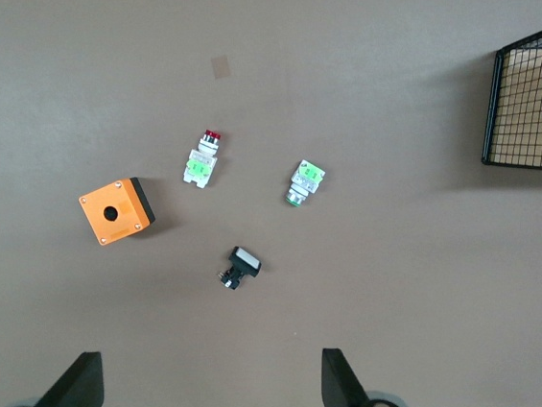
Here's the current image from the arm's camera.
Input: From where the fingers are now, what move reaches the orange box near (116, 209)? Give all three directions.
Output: left: 6.5 inches / up: 1.6 inches / forward: 14.9 inches
